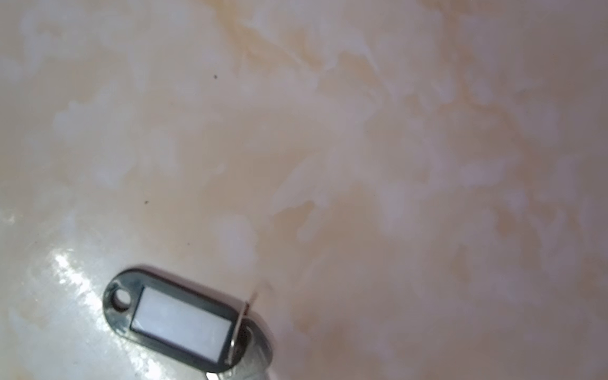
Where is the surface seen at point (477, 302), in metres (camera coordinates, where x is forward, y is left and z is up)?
(0.126, -0.056, -0.035)

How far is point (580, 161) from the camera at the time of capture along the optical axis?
12.6 centimetres

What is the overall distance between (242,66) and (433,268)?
85mm

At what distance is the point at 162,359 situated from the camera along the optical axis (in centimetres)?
11.1

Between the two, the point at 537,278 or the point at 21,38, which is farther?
the point at 537,278

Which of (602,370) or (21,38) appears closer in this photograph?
(21,38)

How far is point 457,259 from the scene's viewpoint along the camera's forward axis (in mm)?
123

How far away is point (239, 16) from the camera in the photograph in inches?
4.21

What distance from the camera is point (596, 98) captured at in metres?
0.125

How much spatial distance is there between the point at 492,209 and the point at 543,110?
0.104ft

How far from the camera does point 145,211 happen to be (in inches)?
4.20

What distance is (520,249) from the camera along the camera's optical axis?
0.126 m

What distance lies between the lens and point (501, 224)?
0.124 m

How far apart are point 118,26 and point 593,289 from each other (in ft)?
0.559

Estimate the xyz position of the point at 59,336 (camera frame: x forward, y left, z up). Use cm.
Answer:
(10.5, 8.2, -4.6)

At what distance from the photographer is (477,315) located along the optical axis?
12.6 centimetres

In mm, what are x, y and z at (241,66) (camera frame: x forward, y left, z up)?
(108, 20, 34)

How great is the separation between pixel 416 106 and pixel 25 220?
12.7cm

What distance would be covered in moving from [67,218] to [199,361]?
6.1 cm

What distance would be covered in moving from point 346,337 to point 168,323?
59 mm
